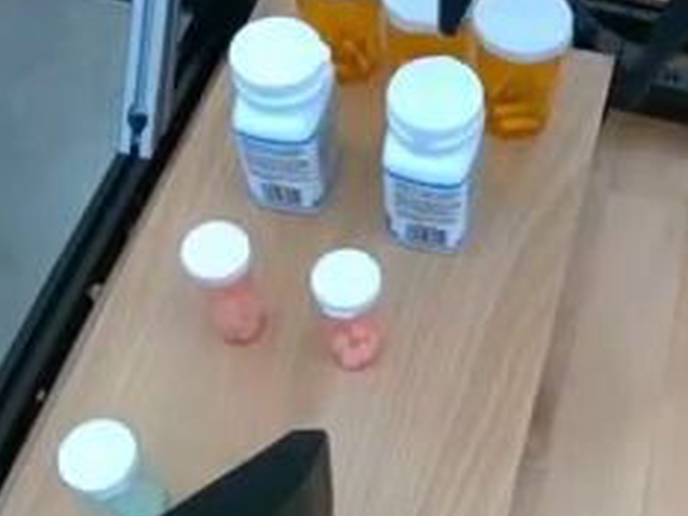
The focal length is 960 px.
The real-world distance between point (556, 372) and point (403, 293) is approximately 0.089 m.
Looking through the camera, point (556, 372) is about 0.457 m away.
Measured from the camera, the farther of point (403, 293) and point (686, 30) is point (403, 293).
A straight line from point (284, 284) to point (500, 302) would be 0.098 m long.
